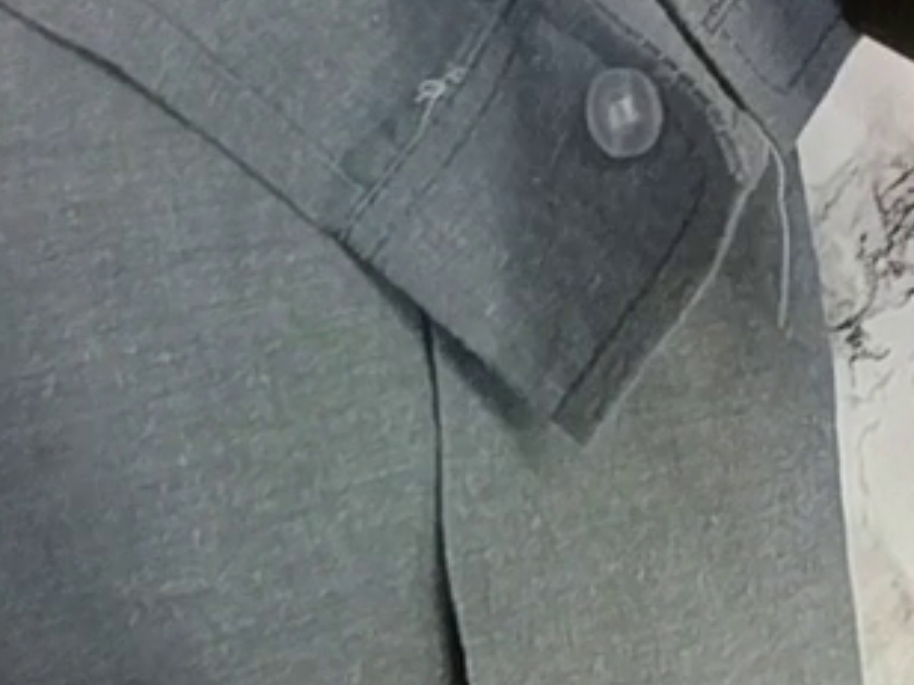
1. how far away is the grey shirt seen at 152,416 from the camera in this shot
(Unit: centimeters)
around 13.6 cm
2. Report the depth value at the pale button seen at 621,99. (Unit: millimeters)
around 152 mm
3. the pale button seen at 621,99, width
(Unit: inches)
around 0.5 in
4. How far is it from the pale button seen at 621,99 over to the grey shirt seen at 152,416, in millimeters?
around 85 mm
